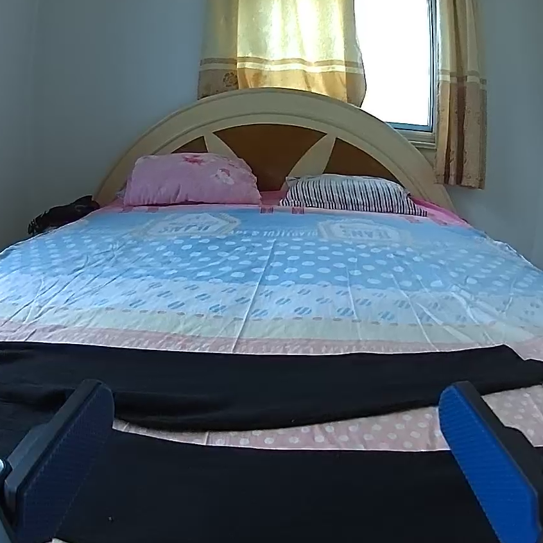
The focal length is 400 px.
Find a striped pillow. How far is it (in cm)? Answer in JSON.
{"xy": [310, 191], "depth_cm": 168.7}
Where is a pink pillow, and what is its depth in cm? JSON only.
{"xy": [179, 176], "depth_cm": 158.0}
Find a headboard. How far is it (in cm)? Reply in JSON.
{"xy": [286, 133], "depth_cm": 189.7}
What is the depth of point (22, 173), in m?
1.91
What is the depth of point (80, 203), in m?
1.95
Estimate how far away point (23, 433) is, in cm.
33.2
